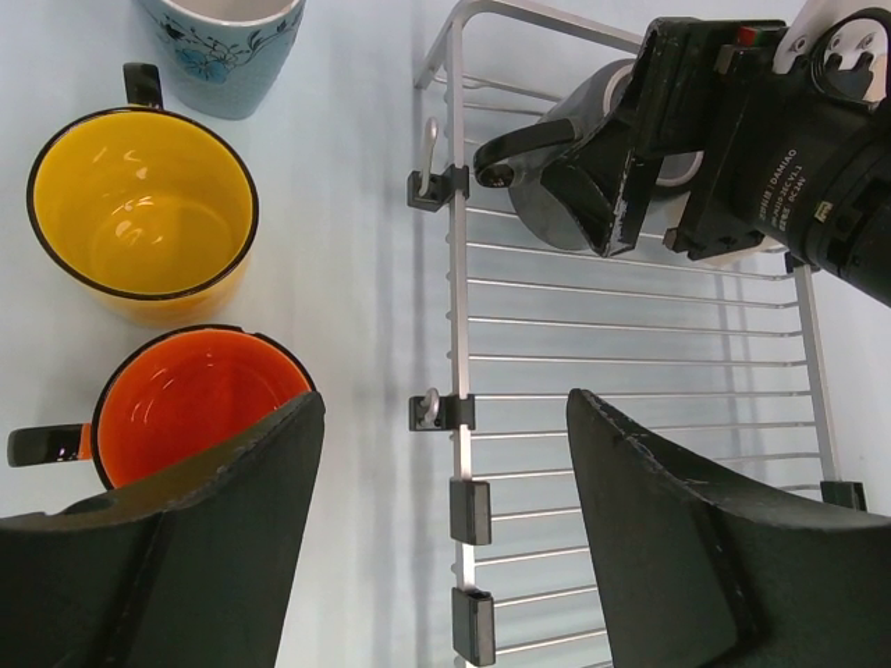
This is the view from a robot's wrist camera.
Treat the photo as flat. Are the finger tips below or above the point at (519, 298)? below
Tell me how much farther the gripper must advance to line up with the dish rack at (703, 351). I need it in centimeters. about 19.6 centimeters
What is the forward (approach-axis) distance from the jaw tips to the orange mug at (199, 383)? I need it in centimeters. about 8.7 centimeters
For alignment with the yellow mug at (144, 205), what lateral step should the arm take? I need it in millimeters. left by 166 millimeters
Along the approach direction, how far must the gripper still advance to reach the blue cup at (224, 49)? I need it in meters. about 0.187 meters
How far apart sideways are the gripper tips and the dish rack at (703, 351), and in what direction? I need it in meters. right by 0.214 meters
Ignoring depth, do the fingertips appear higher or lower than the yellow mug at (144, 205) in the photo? lower
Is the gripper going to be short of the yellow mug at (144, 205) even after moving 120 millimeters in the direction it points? yes
